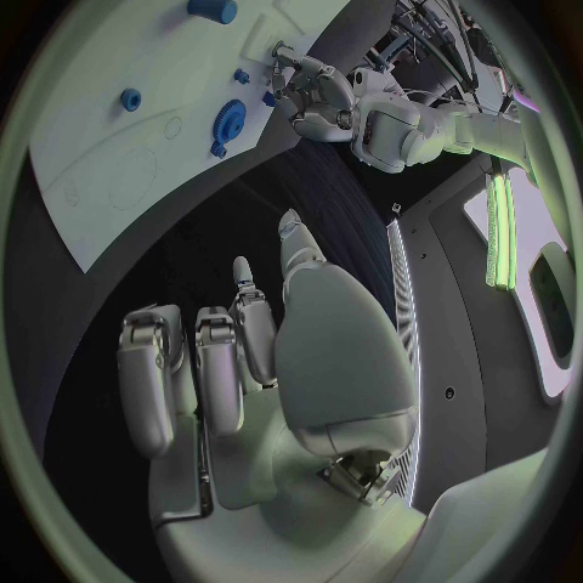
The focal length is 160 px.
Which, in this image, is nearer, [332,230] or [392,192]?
[332,230]

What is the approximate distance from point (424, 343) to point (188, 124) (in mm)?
1650

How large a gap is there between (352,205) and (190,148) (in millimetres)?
1965

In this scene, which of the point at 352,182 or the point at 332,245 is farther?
the point at 352,182

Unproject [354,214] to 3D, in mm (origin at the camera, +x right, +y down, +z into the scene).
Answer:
(761, -710, 1698)

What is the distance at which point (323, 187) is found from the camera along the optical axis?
1.451 metres

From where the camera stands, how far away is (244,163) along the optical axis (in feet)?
1.252

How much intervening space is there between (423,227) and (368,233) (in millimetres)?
917

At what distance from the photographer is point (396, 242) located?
6.823 ft

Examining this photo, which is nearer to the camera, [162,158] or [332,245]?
[162,158]

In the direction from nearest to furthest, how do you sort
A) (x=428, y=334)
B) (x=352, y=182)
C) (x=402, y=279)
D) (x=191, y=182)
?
(x=191, y=182)
(x=428, y=334)
(x=402, y=279)
(x=352, y=182)

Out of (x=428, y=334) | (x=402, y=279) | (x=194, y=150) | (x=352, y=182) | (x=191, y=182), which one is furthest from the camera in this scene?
(x=352, y=182)

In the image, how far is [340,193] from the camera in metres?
1.666

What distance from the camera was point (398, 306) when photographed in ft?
4.858

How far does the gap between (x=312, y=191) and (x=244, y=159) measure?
1065 millimetres

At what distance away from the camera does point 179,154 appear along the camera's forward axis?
0.514 feet

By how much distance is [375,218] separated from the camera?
2.258 metres

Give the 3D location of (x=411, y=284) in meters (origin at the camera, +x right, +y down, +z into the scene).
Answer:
(1.350, -0.063, 1.485)

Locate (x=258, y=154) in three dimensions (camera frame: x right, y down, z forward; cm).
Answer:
(-8.6, -32.4, 41.5)

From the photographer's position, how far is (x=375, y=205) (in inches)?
94.01

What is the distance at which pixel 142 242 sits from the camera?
19.6 centimetres

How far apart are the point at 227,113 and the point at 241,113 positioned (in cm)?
2.6

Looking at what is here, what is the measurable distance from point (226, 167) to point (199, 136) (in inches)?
6.20
